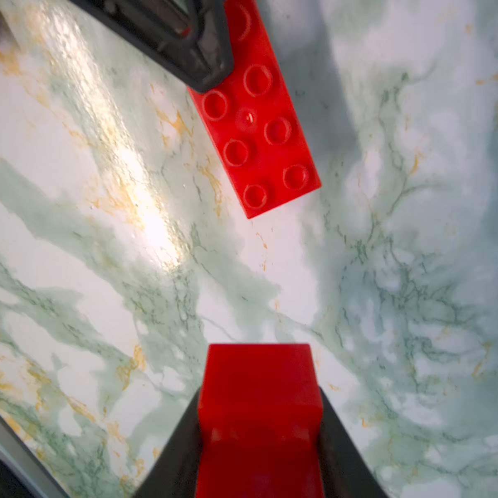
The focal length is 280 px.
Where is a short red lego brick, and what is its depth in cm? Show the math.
Position in the image: (247, 111)
Edges: (203, 121), (287, 91)
Size in pixels = sqrt((287 - 203)^2 + (121 - 91)^2) = 89 px
Actual size: about 2.9 cm
Distance from the camera = focal length * actual size / size in pixels = 280 * 2.9 / 89 = 9.1 cm
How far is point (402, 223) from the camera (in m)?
0.147
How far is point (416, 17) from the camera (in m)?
0.117
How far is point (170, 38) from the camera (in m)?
0.079
